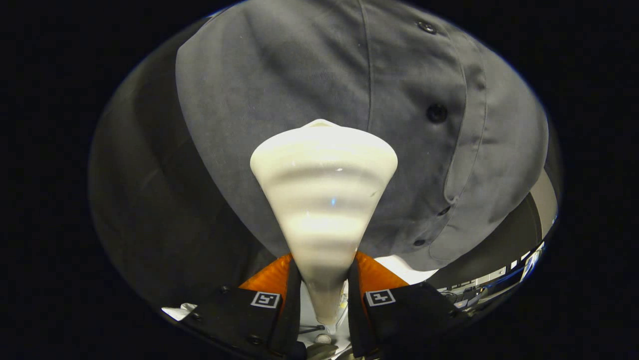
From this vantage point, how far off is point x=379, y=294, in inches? The distance between the lens and point x=379, y=294 is 2.7 inches.
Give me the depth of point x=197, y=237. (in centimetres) Along the camera's viewing axis, point x=197, y=237 is 16.8 centimetres out.
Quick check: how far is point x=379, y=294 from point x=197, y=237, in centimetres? A string stretched from point x=379, y=294 to point x=197, y=237 would measure 23.1 centimetres.
